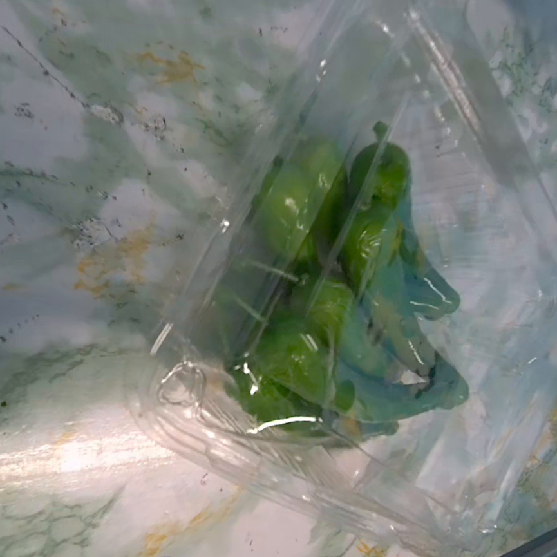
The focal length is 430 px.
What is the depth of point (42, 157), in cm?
13.1
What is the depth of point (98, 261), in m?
0.14
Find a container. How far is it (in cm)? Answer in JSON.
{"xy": [378, 323], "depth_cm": 17.6}
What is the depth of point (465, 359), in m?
0.27
